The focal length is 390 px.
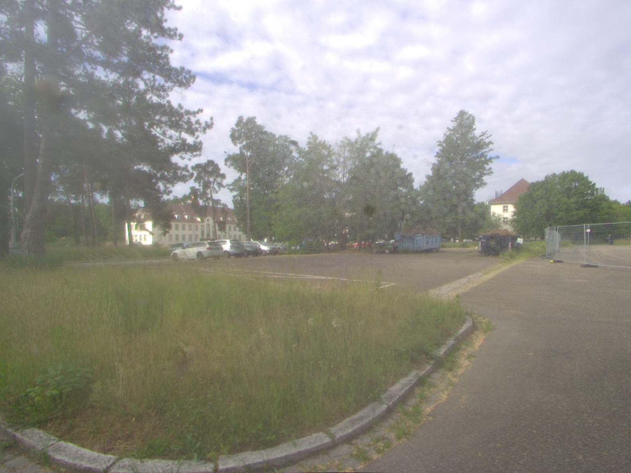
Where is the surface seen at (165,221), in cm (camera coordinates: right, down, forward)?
(-1694, -163, 4489)

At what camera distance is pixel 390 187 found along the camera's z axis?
32714mm

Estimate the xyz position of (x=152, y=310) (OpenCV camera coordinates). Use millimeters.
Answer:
(-2638, 1156, 6441)

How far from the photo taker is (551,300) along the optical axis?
29.6 ft

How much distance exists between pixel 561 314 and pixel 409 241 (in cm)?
2556

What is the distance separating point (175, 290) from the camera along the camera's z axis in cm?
594

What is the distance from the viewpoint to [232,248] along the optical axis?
105 feet

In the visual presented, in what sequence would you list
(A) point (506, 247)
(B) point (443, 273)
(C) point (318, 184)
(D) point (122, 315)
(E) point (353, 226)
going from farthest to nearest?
1. (C) point (318, 184)
2. (E) point (353, 226)
3. (A) point (506, 247)
4. (B) point (443, 273)
5. (D) point (122, 315)

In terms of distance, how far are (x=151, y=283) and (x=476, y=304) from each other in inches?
271

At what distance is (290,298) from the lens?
21.1ft

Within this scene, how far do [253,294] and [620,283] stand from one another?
12.0 meters

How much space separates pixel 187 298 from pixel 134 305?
2.59ft

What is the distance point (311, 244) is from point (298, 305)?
31.6 m

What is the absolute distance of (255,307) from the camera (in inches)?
237

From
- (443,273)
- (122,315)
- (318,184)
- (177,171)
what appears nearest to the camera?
(122,315)

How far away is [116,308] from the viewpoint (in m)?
6.21

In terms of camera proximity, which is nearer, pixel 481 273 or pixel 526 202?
pixel 481 273

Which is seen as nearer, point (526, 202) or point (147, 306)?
point (147, 306)

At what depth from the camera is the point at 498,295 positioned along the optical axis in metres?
10.1

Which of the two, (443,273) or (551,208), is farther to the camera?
(551,208)

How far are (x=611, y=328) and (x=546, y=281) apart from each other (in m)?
7.18

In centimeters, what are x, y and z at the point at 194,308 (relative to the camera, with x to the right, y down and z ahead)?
(-182, 105, 595)

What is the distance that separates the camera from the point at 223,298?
627cm
